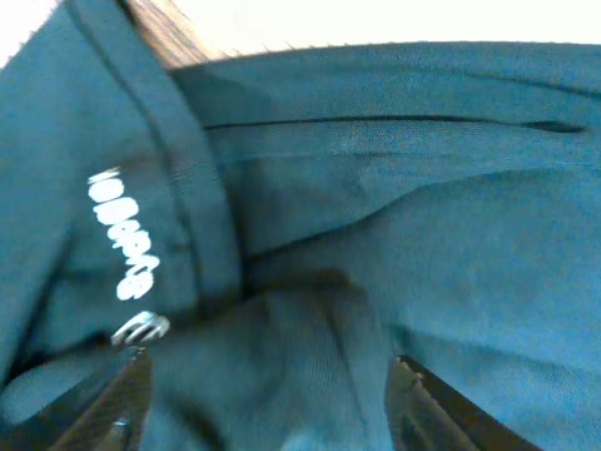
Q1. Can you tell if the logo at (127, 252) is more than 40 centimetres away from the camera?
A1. no

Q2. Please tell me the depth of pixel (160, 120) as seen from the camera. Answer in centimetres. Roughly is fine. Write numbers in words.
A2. fourteen centimetres

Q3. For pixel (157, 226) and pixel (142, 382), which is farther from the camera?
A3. pixel (157, 226)

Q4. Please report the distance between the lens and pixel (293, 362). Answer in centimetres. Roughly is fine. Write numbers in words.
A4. fourteen centimetres

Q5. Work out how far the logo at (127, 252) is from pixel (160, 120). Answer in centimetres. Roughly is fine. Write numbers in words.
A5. five centimetres

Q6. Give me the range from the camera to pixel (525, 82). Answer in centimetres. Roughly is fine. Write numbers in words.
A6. fifteen centimetres

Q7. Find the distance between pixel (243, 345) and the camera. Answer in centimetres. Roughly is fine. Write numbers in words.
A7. fourteen centimetres

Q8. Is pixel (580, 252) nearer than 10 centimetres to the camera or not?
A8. no

